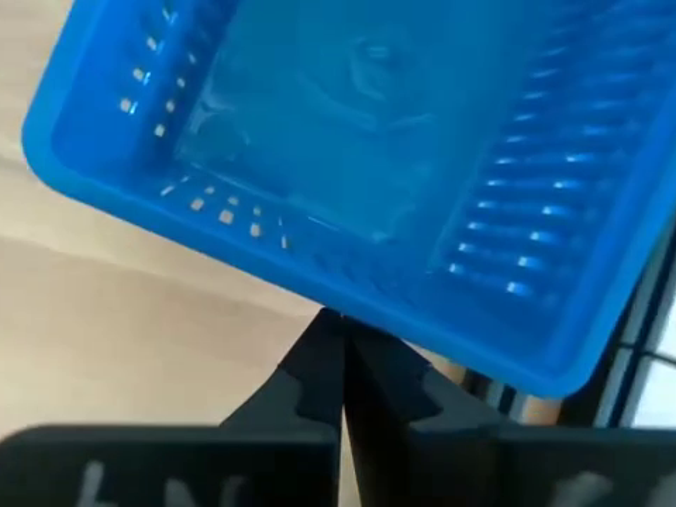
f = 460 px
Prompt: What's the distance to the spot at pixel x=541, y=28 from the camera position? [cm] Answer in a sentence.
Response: The estimated depth of the spot at pixel x=541, y=28 from the camera is 17.9 centimetres.

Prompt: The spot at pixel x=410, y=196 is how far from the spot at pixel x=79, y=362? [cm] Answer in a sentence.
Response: The distance of the spot at pixel x=79, y=362 from the spot at pixel x=410, y=196 is about 15.5 centimetres.

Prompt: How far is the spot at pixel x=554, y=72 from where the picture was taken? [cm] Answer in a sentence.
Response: The range from the camera to the spot at pixel x=554, y=72 is 16.8 centimetres.

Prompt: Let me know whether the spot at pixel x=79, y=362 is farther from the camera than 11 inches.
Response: no

